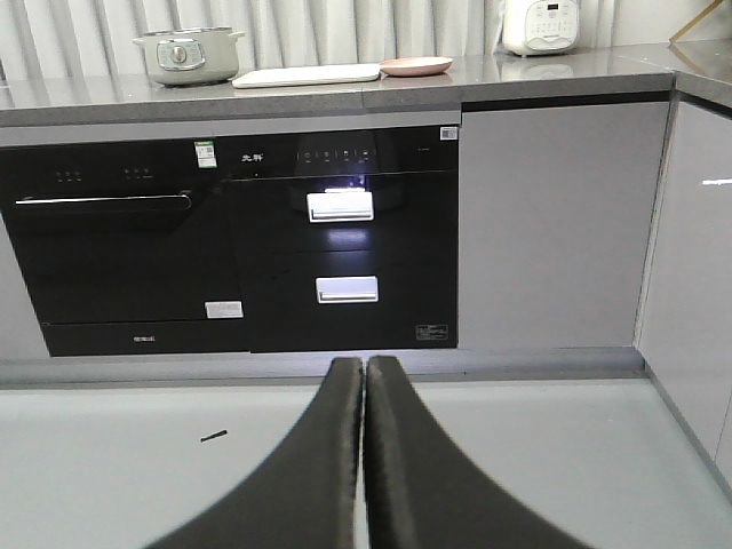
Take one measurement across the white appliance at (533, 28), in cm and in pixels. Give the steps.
True size ≈ 21.1 cm
Opposite edges: (503, 28), (578, 28)
Size in pixels = 578 - 503 = 75 px
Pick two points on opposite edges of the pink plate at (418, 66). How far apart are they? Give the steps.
True size ≈ 18.0 cm
Opposite edges: (380, 66), (448, 66)
Size in pixels = 448 - 380 = 68 px
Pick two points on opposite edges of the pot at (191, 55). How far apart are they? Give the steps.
True size ≈ 23.3 cm
Opposite edges: (146, 60), (236, 52)
Size in pixels = sqrt((236 - 146)^2 + (60 - 52)^2) = 90 px
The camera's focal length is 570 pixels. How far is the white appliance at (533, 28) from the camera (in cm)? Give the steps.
Distance from the camera = focal length * true size / size in pixels = 570 * 21.1 / 75 = 160.4 cm
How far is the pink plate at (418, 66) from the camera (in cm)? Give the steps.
Distance from the camera = focal length * true size / size in pixels = 570 * 18.0 / 68 = 150.9 cm
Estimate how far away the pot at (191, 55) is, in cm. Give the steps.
Distance from the camera = focal length * true size / size in pixels = 570 * 23.3 / 90 = 147.6 cm
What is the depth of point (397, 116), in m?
1.311
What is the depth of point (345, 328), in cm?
157.6
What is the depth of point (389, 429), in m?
0.086
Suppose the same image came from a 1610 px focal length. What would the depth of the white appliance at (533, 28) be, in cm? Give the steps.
Distance from the camera = focal length * true size / size in pixels = 1610 * 21.1 / 75 = 452.9 cm
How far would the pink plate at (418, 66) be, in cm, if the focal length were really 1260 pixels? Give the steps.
Distance from the camera = focal length * true size / size in pixels = 1260 * 18.0 / 68 = 333.5 cm
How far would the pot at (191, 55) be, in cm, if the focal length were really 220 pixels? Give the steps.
Distance from the camera = focal length * true size / size in pixels = 220 * 23.3 / 90 = 57.0 cm
